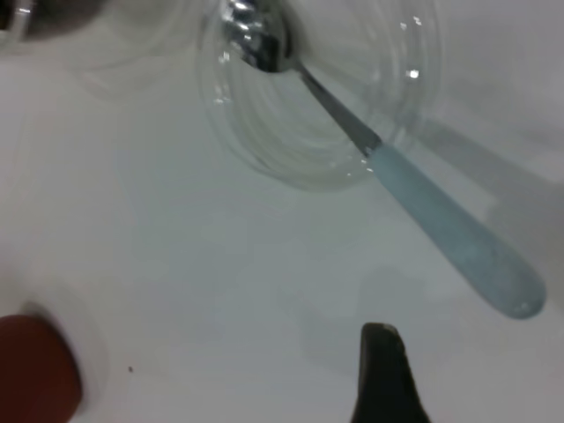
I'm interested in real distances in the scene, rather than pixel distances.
The vector from point (126, 209) to point (555, 59) has a length of 21.5 cm.
The distance between the lens and point (20, 96) is 32.3 cm.
The distance of point (107, 385) from point (20, 96) is about 19.1 cm.
In this image, the depth of point (145, 365) is roughly 32.0 cm.
Out of point (126, 209) and point (68, 27), closest to the camera is point (68, 27).
The nearer to the camera, of point (555, 59) and point (205, 382), is point (555, 59).
